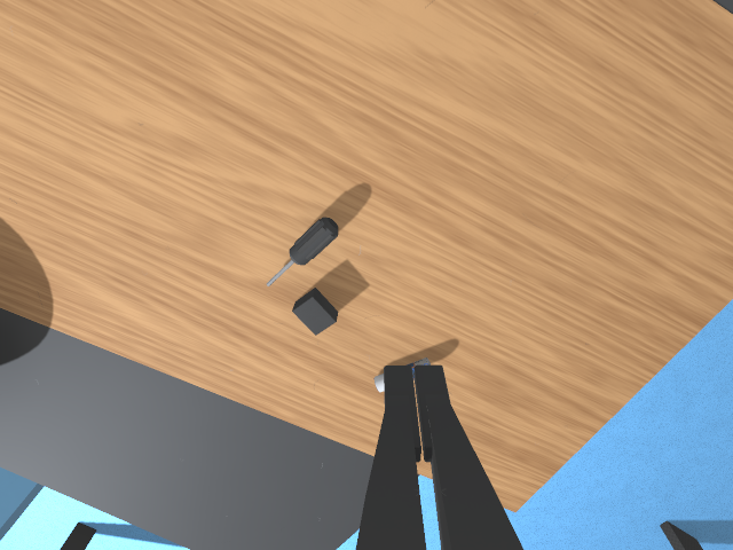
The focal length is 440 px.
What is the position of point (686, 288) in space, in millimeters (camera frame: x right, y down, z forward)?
(252, 10, 345)

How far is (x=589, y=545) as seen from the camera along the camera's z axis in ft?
5.827

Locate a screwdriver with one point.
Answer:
(310, 244)

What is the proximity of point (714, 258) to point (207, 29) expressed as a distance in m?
0.397

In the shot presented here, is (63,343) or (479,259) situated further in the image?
(63,343)

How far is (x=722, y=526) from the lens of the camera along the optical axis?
1700 mm

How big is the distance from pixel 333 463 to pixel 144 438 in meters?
0.190

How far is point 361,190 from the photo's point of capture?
0.320 m

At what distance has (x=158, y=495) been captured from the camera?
0.472 meters

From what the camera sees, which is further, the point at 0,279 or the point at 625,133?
the point at 0,279

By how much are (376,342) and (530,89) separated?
0.223 meters

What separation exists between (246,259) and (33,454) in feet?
1.092

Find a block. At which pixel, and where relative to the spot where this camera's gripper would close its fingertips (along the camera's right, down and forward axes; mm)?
[315,312], offset (-58, -7, 182)

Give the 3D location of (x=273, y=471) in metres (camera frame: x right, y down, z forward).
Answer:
(-0.096, 0.202, 0.450)

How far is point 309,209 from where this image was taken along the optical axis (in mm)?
327

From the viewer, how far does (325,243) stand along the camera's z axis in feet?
1.053

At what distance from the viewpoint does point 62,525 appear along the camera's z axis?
1.832 m

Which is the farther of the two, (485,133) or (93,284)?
(93,284)

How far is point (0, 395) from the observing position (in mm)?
418
